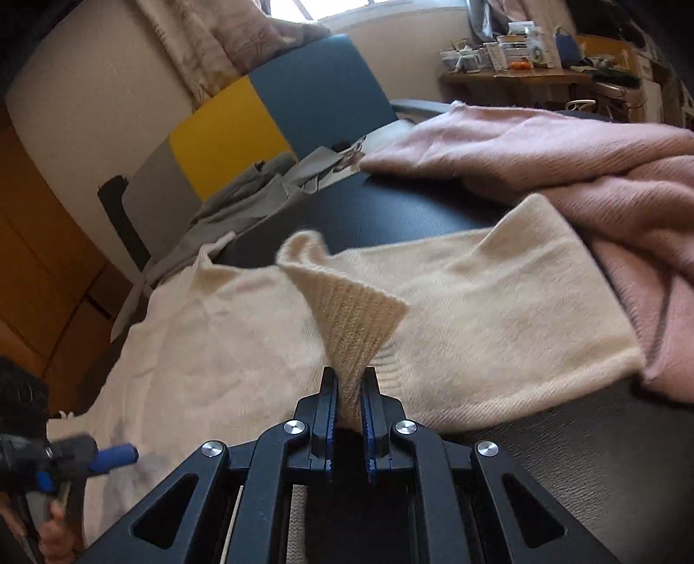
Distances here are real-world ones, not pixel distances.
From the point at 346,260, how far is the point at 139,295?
982 mm

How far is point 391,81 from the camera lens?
865 mm

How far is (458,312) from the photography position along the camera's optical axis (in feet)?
0.488

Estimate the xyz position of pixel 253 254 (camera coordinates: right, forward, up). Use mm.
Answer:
(-132, 360, 69)

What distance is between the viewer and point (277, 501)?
4.8 centimetres

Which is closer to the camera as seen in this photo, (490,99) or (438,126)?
(438,126)

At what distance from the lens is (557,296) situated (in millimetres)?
114

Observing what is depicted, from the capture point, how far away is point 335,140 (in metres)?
0.773

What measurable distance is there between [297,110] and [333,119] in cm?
12.7

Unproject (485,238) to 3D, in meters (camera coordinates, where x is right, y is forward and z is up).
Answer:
(0.099, 0.167, 0.046)

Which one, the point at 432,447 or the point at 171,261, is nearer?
the point at 432,447

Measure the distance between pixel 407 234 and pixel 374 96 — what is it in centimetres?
79.3

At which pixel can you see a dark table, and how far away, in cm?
(391,208), 27.7 cm

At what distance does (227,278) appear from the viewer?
314mm

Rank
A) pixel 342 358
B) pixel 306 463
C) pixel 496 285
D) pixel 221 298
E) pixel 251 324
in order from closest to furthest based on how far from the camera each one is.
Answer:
pixel 306 463 < pixel 342 358 < pixel 496 285 < pixel 251 324 < pixel 221 298

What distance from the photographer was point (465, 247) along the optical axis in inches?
7.29

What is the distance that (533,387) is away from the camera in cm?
9.9

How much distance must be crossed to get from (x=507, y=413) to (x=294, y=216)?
36.3 cm

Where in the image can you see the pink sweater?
[586, 165]
